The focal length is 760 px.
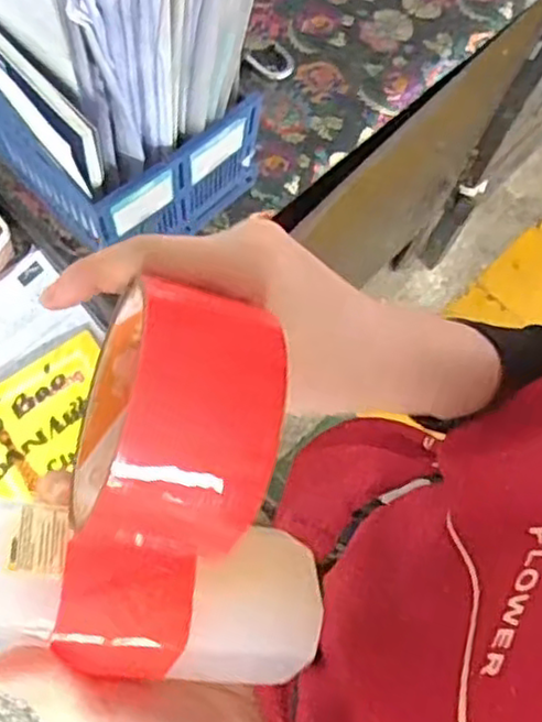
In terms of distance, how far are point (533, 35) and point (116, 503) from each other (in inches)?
39.29

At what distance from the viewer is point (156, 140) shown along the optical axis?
1.939ft

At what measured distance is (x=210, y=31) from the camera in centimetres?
52.9

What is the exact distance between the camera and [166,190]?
2.017 feet

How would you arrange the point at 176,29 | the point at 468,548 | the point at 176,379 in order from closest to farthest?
the point at 176,379
the point at 468,548
the point at 176,29

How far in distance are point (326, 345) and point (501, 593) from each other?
0.11 metres

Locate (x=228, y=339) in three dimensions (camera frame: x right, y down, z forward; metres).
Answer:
(-0.015, -0.008, 0.255)

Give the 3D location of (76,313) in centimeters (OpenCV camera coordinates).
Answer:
(-19.8, -5.0, 75.4)

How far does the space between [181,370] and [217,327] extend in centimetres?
2.0

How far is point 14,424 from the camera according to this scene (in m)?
0.72

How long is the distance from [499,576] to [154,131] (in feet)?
1.40

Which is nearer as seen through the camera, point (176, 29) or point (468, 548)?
point (468, 548)

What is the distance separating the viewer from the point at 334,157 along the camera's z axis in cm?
75.8

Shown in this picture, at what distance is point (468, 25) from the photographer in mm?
814

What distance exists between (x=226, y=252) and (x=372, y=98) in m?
0.57

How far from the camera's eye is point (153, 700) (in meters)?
0.29

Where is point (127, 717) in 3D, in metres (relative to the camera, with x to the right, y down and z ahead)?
(-0.053, 0.129, 0.278)

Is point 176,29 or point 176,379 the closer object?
point 176,379

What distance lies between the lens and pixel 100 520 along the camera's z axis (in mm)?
240

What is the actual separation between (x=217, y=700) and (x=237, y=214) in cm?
49.7

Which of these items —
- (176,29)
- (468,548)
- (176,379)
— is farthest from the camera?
(176,29)

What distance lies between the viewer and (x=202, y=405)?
0.814 ft
